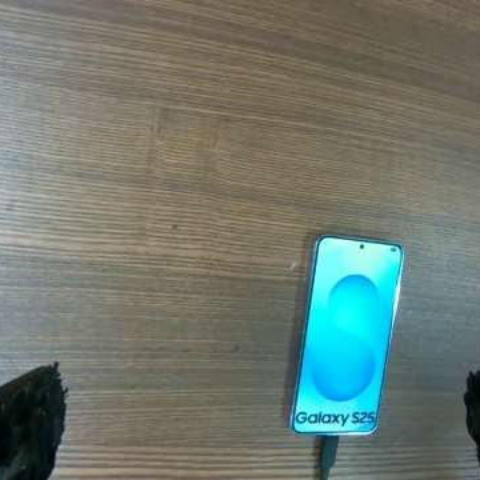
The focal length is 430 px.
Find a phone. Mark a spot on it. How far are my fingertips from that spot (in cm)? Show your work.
Where the fingertips would meet: pixel (269, 394), depth ~ 9.5 cm
Phone: pixel (355, 280), depth ~ 31.2 cm
Ahead = object depth - fingertip depth = 31.2 - 9.5 = 21.7 cm
Right of the fingertips ~ 6.0 cm
Down from the fingertips ~ -0.5 cm
Total distance = sqrt(ahead**2 + right**2 + down**2) = sqrt(21.7**2 + 6.0**2 + (-0.5)**2) = 22.5 cm
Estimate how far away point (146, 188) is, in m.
0.28
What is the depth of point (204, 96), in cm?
28.1
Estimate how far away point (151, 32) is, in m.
0.27
